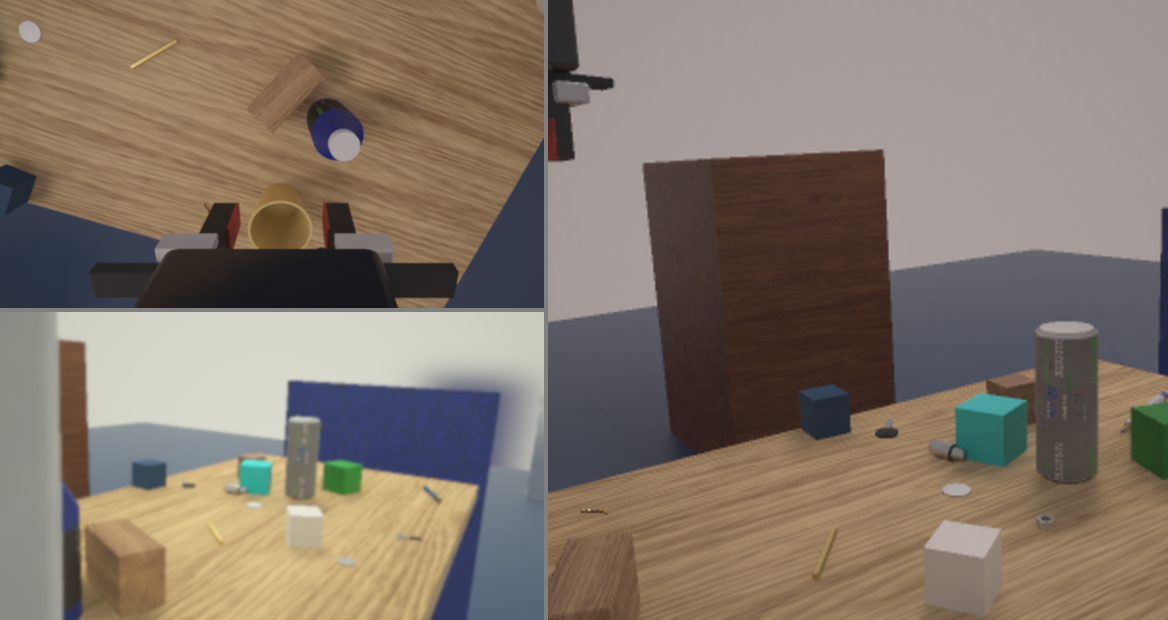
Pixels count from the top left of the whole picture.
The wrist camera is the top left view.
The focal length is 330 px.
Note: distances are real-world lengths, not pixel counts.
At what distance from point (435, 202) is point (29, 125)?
0.574 metres

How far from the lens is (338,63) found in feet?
1.408

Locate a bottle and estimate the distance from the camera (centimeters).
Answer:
(334, 129), 33.8 centimeters

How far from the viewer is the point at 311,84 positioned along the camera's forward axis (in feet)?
1.263

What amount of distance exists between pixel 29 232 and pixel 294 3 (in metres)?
1.273

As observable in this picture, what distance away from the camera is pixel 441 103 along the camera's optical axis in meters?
0.441

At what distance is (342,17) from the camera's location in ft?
1.352

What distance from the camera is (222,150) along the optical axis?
47.1 cm

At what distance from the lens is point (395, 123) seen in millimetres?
451

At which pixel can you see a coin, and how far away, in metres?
(29, 32), 0.429 metres

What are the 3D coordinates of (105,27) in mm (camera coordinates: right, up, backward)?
(-203, 156, -426)

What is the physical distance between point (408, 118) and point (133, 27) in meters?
0.375

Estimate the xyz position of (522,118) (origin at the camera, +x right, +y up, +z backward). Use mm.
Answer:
(353, 51, -443)

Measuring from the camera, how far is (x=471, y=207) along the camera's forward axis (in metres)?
0.487

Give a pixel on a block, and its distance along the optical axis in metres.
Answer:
(286, 93), 0.389 metres

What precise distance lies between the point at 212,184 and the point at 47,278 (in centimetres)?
115.3

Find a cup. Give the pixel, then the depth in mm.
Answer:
(280, 220), 489 mm

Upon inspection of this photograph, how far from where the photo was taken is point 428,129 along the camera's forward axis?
45.3 cm
